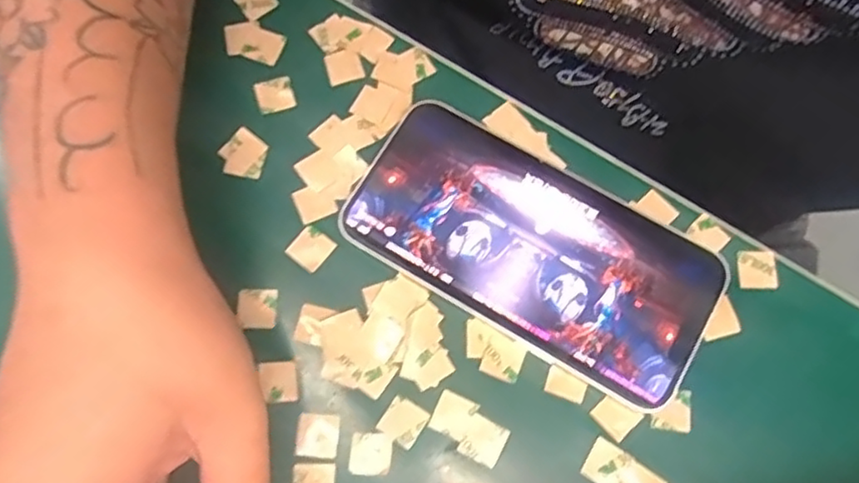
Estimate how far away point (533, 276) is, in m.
0.258
